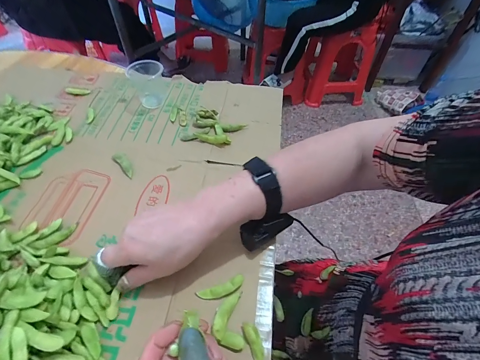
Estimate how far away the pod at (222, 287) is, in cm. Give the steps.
Edges: (198, 297), (243, 277)
Real size ≈ 5.7 cm
Apparent size = √((243 - 198)² + (297 - 277)²) = 49 px
Focal length ≈ 270 px
Depth = focal length × real size / apparent size = 270 × 5.7 / 49 = 31.4 cm
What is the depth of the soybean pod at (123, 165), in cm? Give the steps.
Edges: (112, 155), (132, 178)
Real size ≈ 4.8 cm
Apparent size = √((132 - 112)² + (178 - 155)²) = 30 px
Depth = focal length × real size / apparent size = 270 × 4.8 / 30 = 43.2 cm
